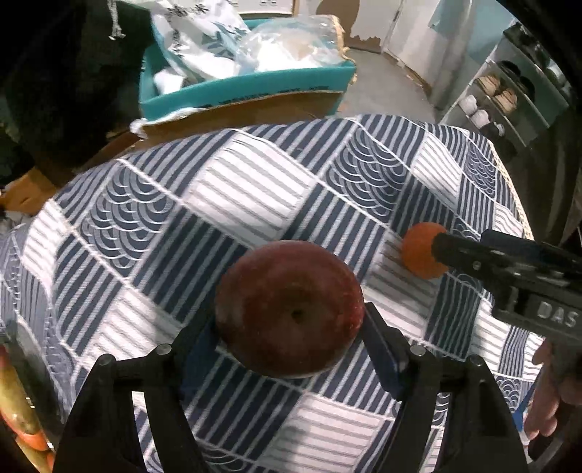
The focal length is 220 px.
What distance separates the spot at pixel (209, 392) from the spot at pixel (368, 264)?
(a) 15.2 centimetres (b) 7.0 centimetres (c) 1.5 centimetres (d) 3.2 centimetres
Answer: a
What distance separates the spot at pixel (306, 314) from the spot at pixel (315, 62)?
(a) 69.7 centimetres (b) 38.8 centimetres (c) 125.3 centimetres
Answer: b
What distance separates the spot at pixel (142, 138) from the spot at pixel (213, 372)?
(a) 18.9 centimetres (b) 34.3 centimetres
Answer: b
Nearer to camera: the spot at pixel (142, 138), or the spot at pixel (213, 372)?
(a) the spot at pixel (142, 138) (b) the spot at pixel (213, 372)
Answer: b
Which is the far one, the spot at pixel (368, 264) or the spot at pixel (306, 314)?
(a) the spot at pixel (306, 314) (b) the spot at pixel (368, 264)
Answer: b
What distance separates the spot at pixel (209, 392) from the camera?
(a) 6.4 centimetres (b) 22.4 centimetres (c) 12.0 centimetres
Answer: c
Which sits further from the lens, the spot at pixel (162, 157) or the spot at pixel (315, 62)?
(a) the spot at pixel (162, 157) (b) the spot at pixel (315, 62)
Answer: b
